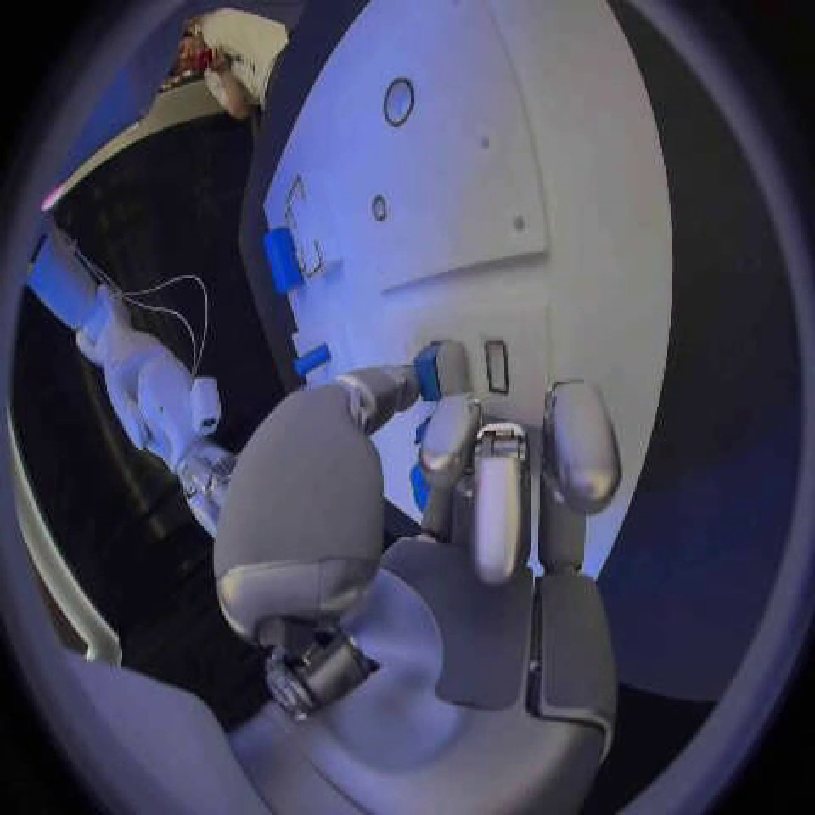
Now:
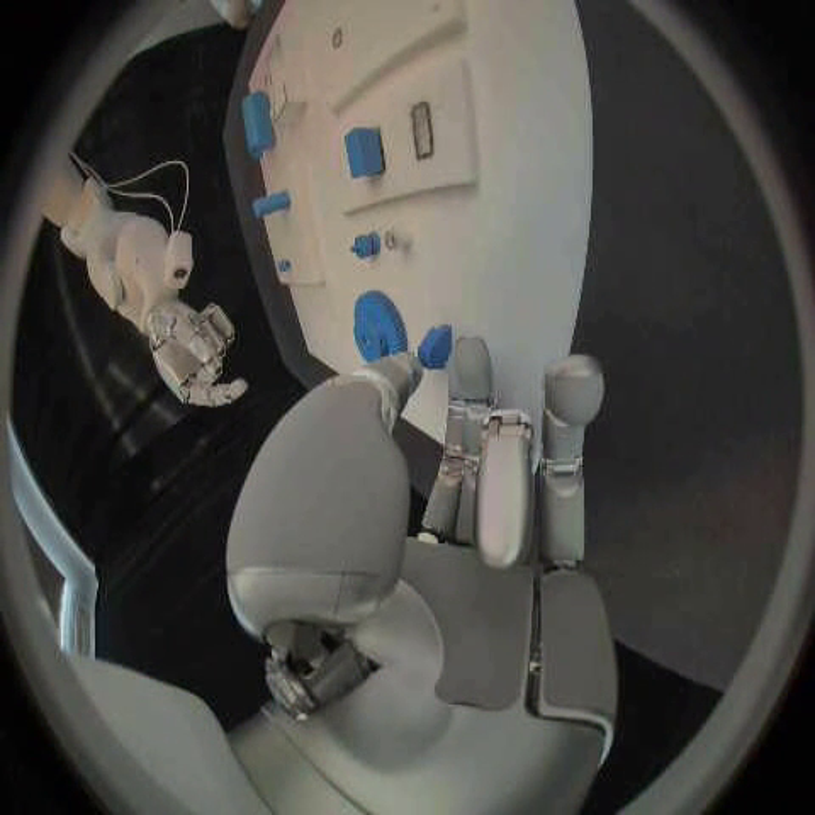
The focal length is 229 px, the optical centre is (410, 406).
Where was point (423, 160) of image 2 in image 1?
[497, 393]
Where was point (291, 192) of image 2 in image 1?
[330, 347]
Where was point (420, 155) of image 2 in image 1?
[493, 387]
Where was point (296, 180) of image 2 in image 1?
[335, 336]
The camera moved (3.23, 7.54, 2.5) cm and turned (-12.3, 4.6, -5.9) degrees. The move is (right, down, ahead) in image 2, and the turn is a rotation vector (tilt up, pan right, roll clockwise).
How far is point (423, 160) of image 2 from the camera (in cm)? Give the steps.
Match in image 1: (497, 393)
Lens distortion: small
Without the rotation = (497, 393) rotated by (12.3, -4.6, 5.9) degrees = (482, 352)
Disparity in y = 352 - 160 = 192 px
Pixels from centre = 352 - 406 = -54 px
Depth = (focal length * move down - pixels from centre * move ahead) / disparity = (229 * 7.54 - (-54) * 2.5) / 192 = (1726.66 - (-135)) / 192 = 1861.66 / 192 = 9.7 cm
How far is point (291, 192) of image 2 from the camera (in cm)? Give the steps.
Match in image 1: (330, 347)
Lens distortion: too large to triangulate
Depth by eye ~ 19.3 cm
